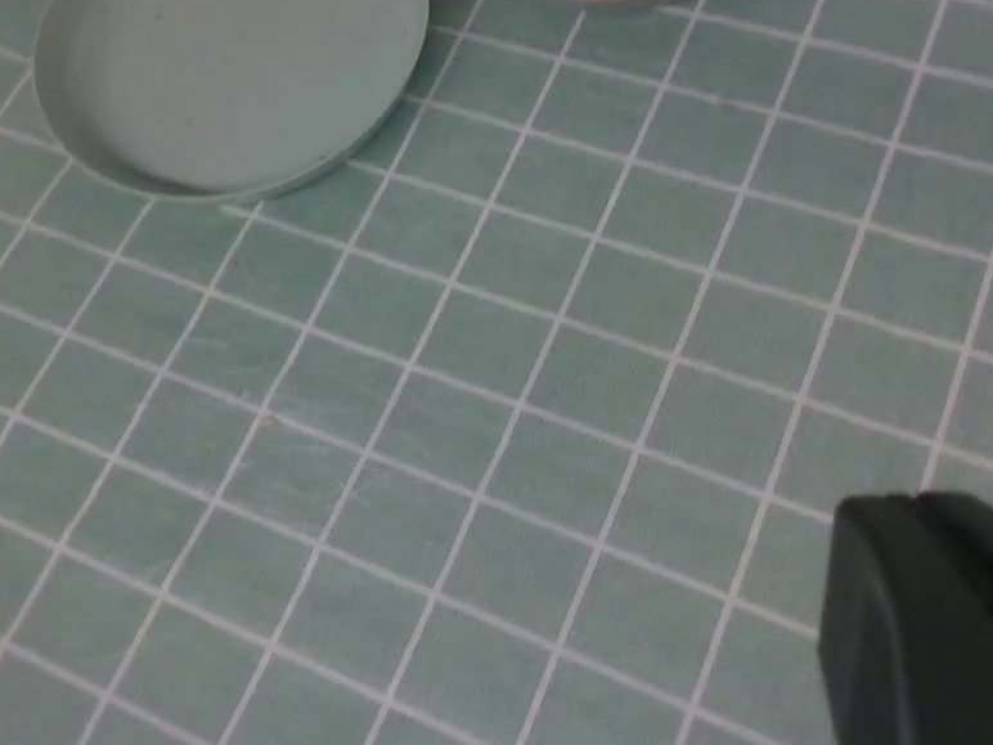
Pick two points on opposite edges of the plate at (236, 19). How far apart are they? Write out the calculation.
True span ≈ 18.6 cm
Edge pixels: (39, 35), (423, 35)
Span in the image = 423 − 39 = 384 px
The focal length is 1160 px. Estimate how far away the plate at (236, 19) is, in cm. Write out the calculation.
Depth = focal length × true span / span in the image = 1160 × 18.6 / 384 = 56.2 cm
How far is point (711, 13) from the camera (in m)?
0.52
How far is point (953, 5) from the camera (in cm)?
49.7
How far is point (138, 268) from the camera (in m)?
0.51
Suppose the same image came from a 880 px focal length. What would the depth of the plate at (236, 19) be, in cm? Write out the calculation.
Depth = focal length × true span / span in the image = 880 × 18.6 / 384 = 42.6 cm
